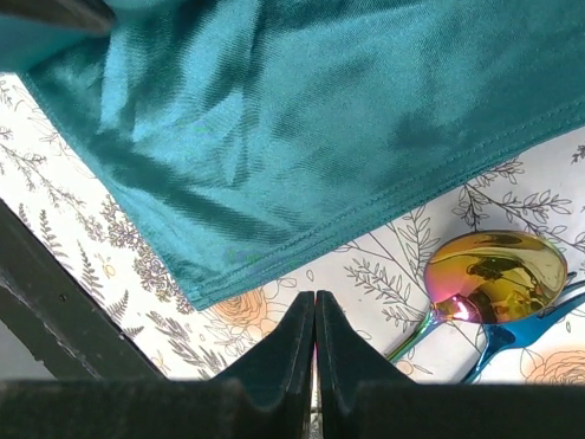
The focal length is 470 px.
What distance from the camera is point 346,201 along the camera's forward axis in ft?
0.642

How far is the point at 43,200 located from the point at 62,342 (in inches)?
5.15

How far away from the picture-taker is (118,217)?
0.269 metres

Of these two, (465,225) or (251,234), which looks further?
(251,234)

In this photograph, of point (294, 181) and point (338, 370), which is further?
point (294, 181)

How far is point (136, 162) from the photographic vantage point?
238mm

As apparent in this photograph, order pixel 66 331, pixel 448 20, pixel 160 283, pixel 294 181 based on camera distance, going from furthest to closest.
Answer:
pixel 66 331 → pixel 160 283 → pixel 294 181 → pixel 448 20

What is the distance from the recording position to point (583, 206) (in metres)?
0.155

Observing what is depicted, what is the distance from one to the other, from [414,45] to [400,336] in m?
0.129

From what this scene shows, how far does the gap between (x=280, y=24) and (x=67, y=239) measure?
205 millimetres

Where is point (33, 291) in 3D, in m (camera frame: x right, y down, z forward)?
(-0.192, 0.054, 0.351)

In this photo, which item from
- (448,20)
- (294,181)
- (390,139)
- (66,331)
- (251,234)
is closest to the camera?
(448,20)

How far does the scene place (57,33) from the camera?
0.203 metres

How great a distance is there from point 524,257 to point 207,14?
0.148 metres

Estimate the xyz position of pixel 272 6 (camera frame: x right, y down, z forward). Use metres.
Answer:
(-0.007, -0.078, 0.174)

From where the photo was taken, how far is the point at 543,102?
145 mm

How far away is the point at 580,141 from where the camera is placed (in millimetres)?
148

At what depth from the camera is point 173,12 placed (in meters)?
0.192

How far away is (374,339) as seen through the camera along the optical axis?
0.223 meters

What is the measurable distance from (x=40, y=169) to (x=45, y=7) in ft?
0.563

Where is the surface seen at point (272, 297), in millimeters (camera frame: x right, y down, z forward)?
(-10, 41, 242)

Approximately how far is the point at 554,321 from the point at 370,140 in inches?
3.99

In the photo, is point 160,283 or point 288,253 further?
point 160,283
